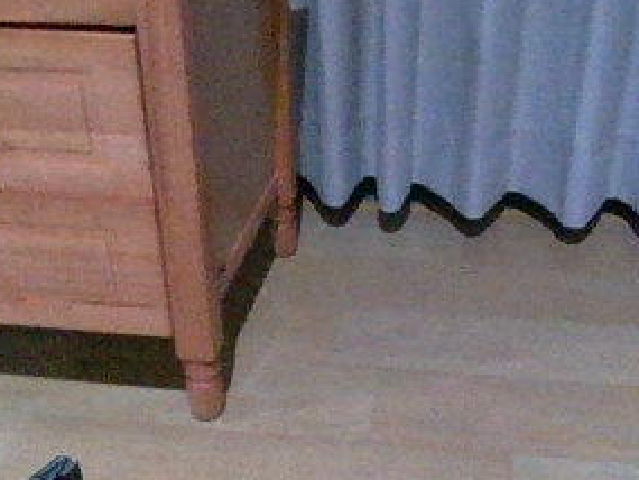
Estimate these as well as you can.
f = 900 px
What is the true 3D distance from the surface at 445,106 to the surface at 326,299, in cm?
29.4cm
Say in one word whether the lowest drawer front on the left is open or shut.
Shut
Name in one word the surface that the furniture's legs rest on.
Floor
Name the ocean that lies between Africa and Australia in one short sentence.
The Indian Ocean lies between Africa and Australia.
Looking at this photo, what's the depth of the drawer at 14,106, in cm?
78.6cm
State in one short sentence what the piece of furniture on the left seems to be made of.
It seems to be made of wood.
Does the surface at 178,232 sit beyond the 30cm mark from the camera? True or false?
true
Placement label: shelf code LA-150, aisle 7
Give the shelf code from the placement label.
LA-150
